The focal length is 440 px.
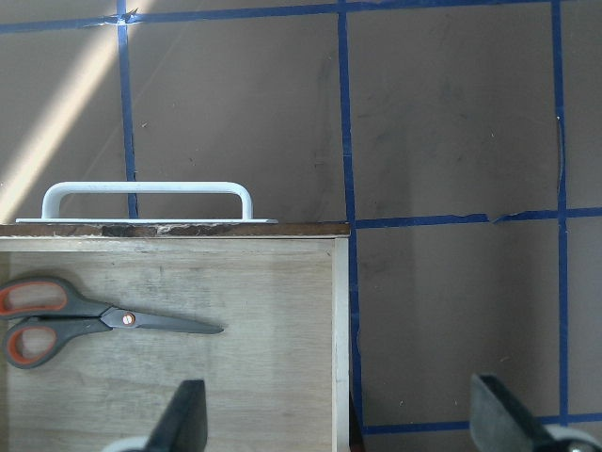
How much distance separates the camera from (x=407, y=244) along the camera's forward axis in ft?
1.574

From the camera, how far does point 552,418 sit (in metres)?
0.490

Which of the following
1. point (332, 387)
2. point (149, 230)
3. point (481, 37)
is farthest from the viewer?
point (481, 37)

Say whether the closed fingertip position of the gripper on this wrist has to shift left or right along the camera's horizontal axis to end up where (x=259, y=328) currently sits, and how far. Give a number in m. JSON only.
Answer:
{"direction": "left", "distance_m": 0.049}

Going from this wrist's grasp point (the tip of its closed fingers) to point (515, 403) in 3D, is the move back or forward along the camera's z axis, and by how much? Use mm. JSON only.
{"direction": "back", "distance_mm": 37}

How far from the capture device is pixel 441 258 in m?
0.480

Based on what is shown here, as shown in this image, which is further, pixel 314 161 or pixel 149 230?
pixel 314 161

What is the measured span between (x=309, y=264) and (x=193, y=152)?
7.80 inches

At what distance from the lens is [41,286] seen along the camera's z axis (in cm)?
36.8

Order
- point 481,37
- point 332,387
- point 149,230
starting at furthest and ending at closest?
point 481,37, point 332,387, point 149,230

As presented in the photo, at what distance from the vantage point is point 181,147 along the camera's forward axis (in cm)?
47.5

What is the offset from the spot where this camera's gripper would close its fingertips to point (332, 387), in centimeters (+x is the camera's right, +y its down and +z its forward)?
(1.3, 7.6, 20.6)

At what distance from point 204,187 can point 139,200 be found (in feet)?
0.569

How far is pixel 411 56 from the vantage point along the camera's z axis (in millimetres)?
467

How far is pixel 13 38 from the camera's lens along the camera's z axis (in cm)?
46.8

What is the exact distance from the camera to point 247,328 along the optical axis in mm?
368

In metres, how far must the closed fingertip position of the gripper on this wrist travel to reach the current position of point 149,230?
0.211

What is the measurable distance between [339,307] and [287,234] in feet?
0.231

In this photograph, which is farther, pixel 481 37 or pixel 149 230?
pixel 481 37

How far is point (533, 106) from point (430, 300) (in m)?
0.237

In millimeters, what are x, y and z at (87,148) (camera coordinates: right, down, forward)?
(-235, -86, 475)

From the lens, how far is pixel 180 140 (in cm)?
47.4

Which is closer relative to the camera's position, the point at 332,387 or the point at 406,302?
the point at 332,387

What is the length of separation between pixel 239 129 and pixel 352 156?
126 millimetres

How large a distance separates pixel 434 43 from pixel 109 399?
0.467 meters

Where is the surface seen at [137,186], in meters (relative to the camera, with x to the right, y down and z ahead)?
(-0.127, -0.031, 0.337)

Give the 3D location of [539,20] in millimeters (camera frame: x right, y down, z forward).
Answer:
(253, -222, 464)
